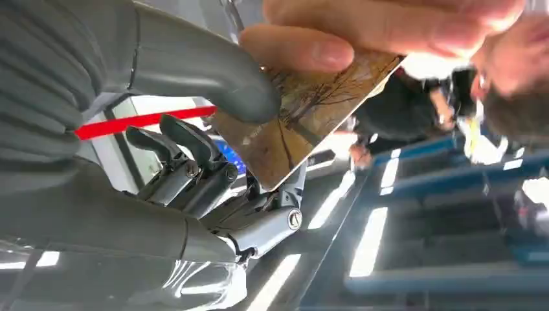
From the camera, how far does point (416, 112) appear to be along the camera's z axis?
1889 mm

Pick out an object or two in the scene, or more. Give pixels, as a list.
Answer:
- card [304, 116]

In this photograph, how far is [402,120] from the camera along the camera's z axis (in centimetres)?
192.7

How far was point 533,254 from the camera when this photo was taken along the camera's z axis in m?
1.897
